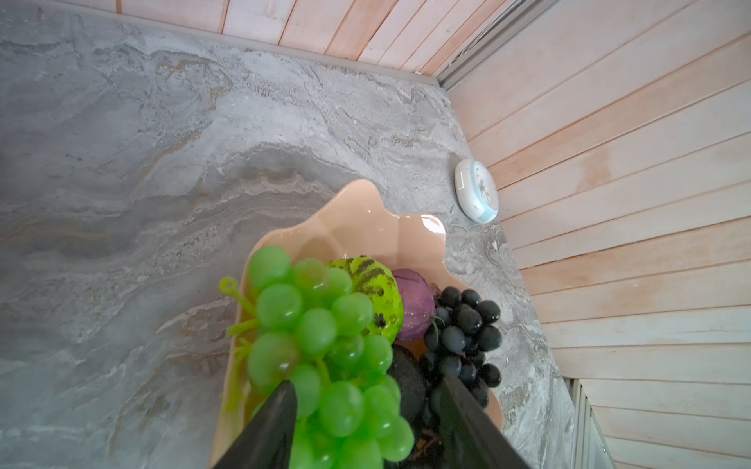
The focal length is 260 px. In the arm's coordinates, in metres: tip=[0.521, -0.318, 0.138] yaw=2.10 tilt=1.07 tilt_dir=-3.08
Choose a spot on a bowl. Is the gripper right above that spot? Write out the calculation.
Bowl: at (353, 228)
Spot straight below the gripper: (335, 391)
Gap right in the image ≈ 0.044 m
Gap up in the image ≈ 0.104 m
Image right, in the arm's axes = (cos(yaw), sin(yaw)) = (cos(2.10), sin(2.10)) = (-0.505, 0.863)
Image up, in the arm's axes = (-sin(yaw), cos(yaw)) = (-0.863, -0.505)
Move = gap right × image right + gap up × image up = 0.044 × (-0.505, 0.863) + 0.104 × (-0.863, -0.505) = (-0.112, -0.015) m
New position = tip + move = (0.521, -0.318) + (-0.112, -0.015) = (0.409, -0.333) m
Length of the move = √((-0.112)² + (-0.015)²) = 0.113 m
Lined up (within 0.02 m)? 0.113 ≥ 0.02, so no
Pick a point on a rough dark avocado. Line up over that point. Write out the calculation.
Rough dark avocado: at (405, 367)
Spot straight below the gripper: (335, 391)
Gap right in the image ≈ 0.090 m
Gap up in the image ≈ 0.009 m
Image right, in the arm's axes = (cos(yaw), sin(yaw)) = (cos(2.10), sin(2.10)) = (-0.505, 0.863)
Image up, in the arm's axes = (-sin(yaw), cos(yaw)) = (-0.863, -0.505)
Move = gap right × image right + gap up × image up = 0.090 × (-0.505, 0.863) + 0.009 × (-0.863, -0.505) = (-0.053, 0.073) m
New position = tip + move = (0.521, -0.318) + (-0.053, 0.073) = (0.468, -0.245) m
Length of the move = √((-0.053)² + 0.073²) = 0.090 m
Already lined up (within 0.02 m)? 0.090 ≥ 0.02, so no
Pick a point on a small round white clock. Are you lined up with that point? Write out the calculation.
Small round white clock: at (475, 184)
Spot straight below the gripper: (335, 391)
Gap right in the image ≈ 0.295 m
Gap up in the image ≈ 0.263 m
Image right, in the arm's axes = (cos(yaw), sin(yaw)) = (cos(2.10), sin(2.10)) = (-0.505, 0.863)
Image up, in the arm's axes = (-sin(yaw), cos(yaw)) = (-0.863, -0.505)
Move = gap right × image right + gap up × image up = 0.295 × (-0.505, 0.863) + 0.263 × (-0.863, -0.505) = (-0.376, 0.122) m
New position = tip + move = (0.521, -0.318) + (-0.376, 0.122) = (0.145, -0.196) m
Length of the move = √((-0.376)² + 0.122²) = 0.395 m
Lined up (within 0.02 m)? 0.395 ≥ 0.02, so no
